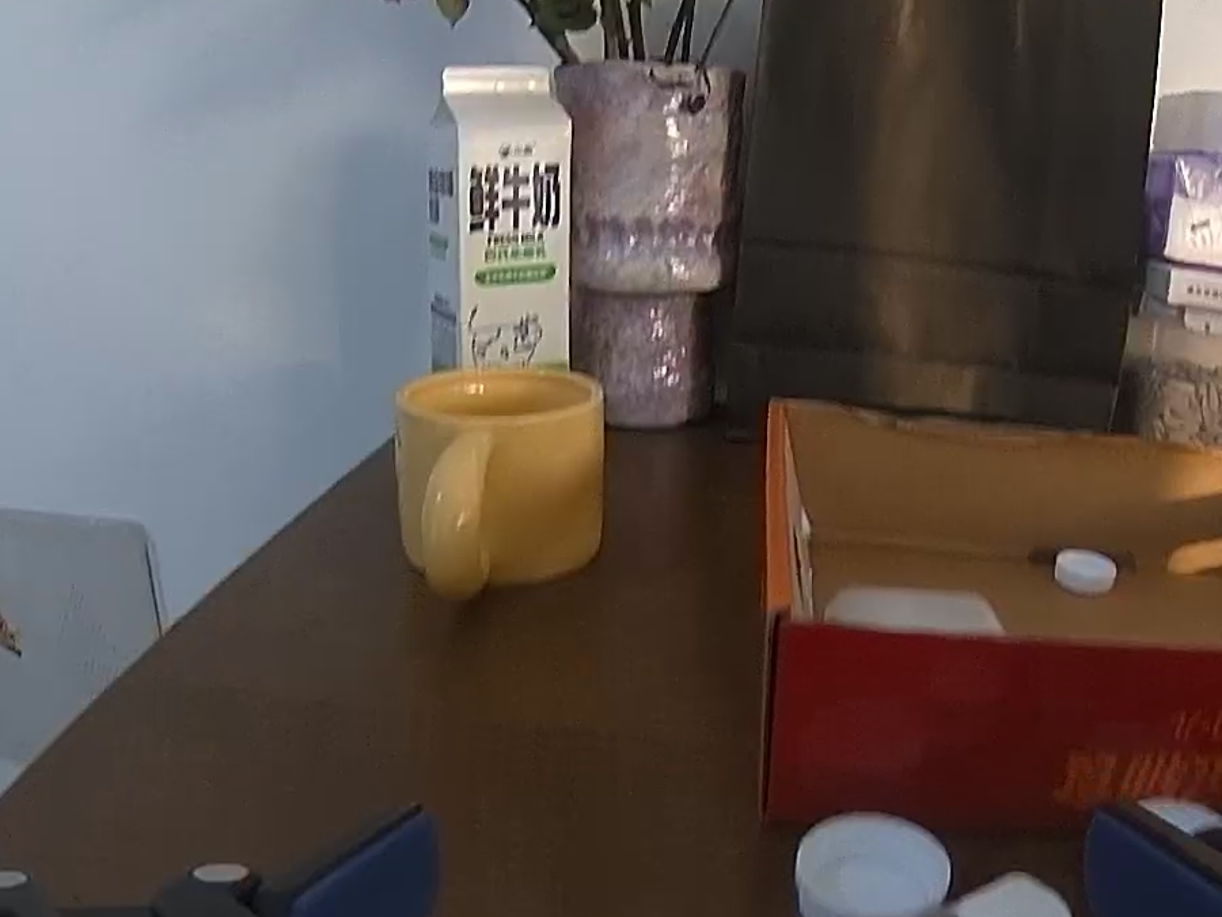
As far as I can tell, the milk carton is 54.9 cm from the camera.
As far as I can tell, the yellow mug is 40.7 cm from the camera.
As far as I can tell, the small white cap located at column 865, row 872 is 25.9 cm from the camera.
As far as I can tell, the black paper bag is 59.0 cm from the camera.
The width across the yellow mug works out to 9.0 cm.
